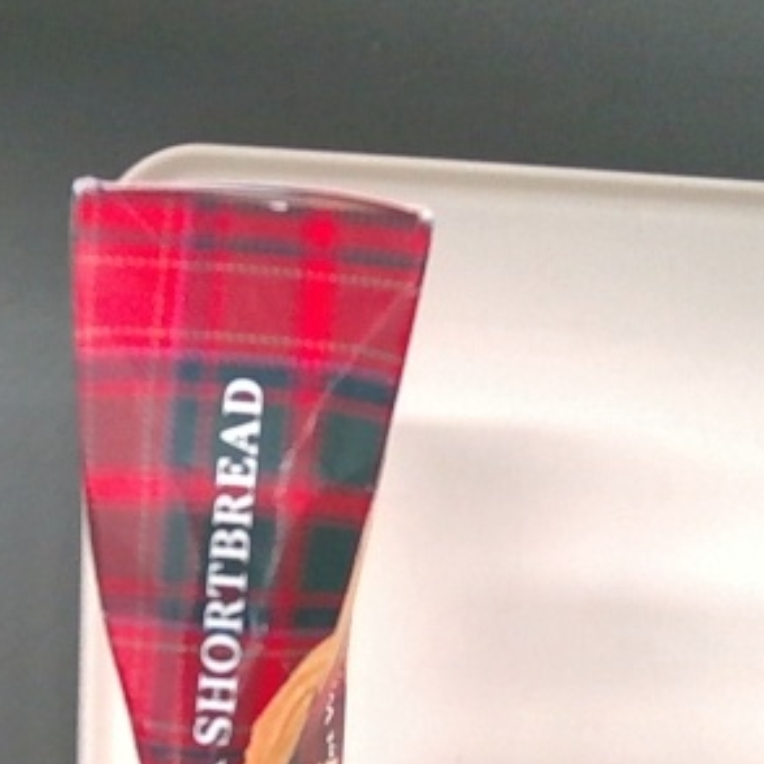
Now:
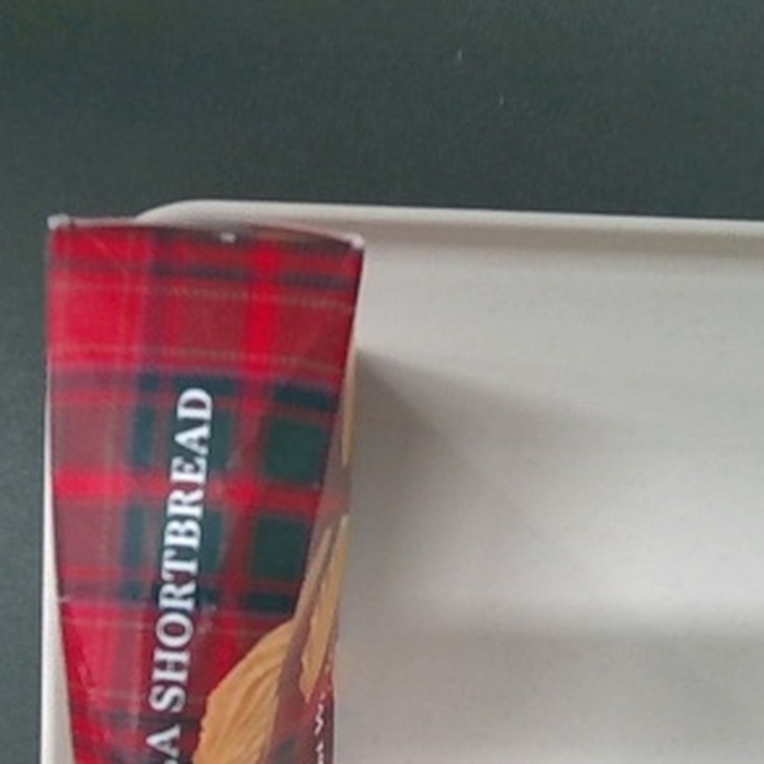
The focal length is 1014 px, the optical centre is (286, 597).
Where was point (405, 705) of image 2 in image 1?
hidden
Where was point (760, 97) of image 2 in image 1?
[577, 82]
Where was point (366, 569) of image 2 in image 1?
hidden
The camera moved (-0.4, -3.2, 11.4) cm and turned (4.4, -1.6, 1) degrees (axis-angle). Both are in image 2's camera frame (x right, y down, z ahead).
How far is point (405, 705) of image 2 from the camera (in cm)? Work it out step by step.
In image 1: hidden, so can't triangulate
Depth by eye ≈ 23.4 cm
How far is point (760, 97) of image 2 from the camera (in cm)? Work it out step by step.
In image 1: (577, 82)
Lens distortion: small
Without the rotation = (577, 82) rotated by (-4.4, 1.6, -1) degrees = (589, 168)
Parallax in x = 589 - 760 = -171 px
Pixels from centre = 589 - 286 = 303 px
Depth = (focal length · move right - pixels from centre · move ahead) / parallax = (1014 · (-0.4) - 303 · 11.4) / (-171) = (-405.6 - 3454.2) / (-171) = -3859.8 / (-171) = 22.6 cm
